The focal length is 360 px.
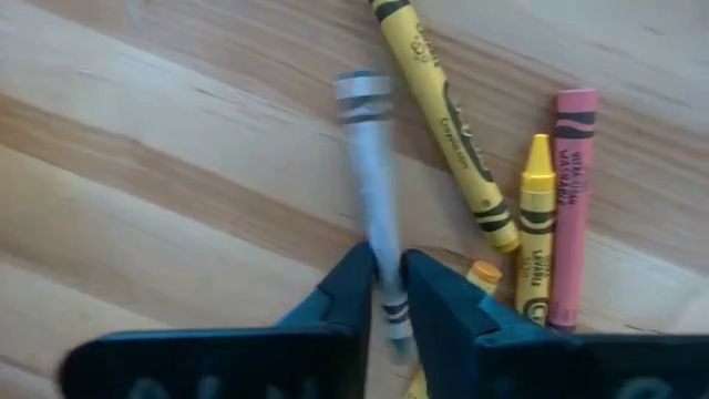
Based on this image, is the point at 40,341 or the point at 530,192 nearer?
the point at 530,192

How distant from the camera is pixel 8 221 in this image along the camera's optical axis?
108 millimetres

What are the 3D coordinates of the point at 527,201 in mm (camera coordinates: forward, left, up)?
(88, -41, 0)

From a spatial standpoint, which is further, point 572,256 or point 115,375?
point 572,256

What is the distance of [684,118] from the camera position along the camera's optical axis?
0.274 ft

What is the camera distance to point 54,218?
10.6 centimetres

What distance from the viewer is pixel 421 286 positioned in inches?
3.36

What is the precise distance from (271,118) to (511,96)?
0.193 feet

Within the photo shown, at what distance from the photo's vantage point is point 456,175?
0.09 m

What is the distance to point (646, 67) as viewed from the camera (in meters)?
0.08

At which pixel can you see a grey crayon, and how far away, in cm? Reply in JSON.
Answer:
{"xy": [371, 166], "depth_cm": 8.9}

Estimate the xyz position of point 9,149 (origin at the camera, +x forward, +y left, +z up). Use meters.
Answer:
(0.100, 0.098, 0.014)

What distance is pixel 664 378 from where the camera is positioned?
0.04 meters

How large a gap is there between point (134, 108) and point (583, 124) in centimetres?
11.1

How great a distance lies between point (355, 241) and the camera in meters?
0.10

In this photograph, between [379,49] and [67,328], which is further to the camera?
[67,328]

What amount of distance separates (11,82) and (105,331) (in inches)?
3.13

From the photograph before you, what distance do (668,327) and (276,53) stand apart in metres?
0.13
